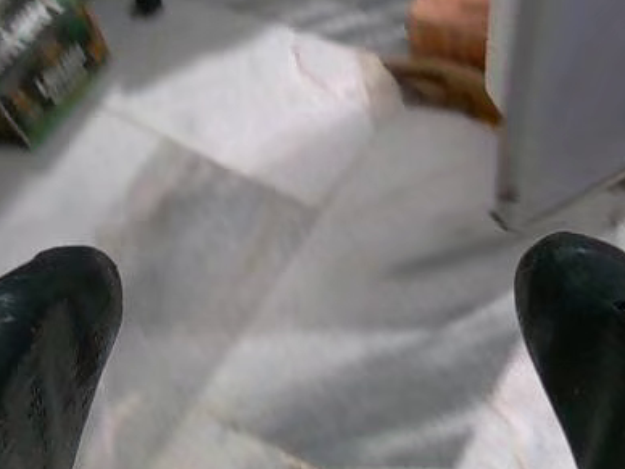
**Question:** Guess how far the spot at x=289, y=257 is from the lens. Report lengths in centimetres.
**Answer:** 89.2 cm

**Question:** Where along the depth axis is the spot at x=379, y=266, counting from the camera? Report lengths in centimetres.
**Answer:** 85.6 cm

**Question:** What's the distance from my viewpoint to the spot at x=401, y=311? Report lengths in centimetres.
**Answer:** 82.0 cm

**Question:** what is distance of the spot at x=437, y=60 to the camera
Report lengths in centimetres.
**Answer:** 92.7 cm

**Question:** What's the distance from my viewpoint to the spot at x=235, y=435? Report lengths in centimetres.
**Answer:** 78.5 cm

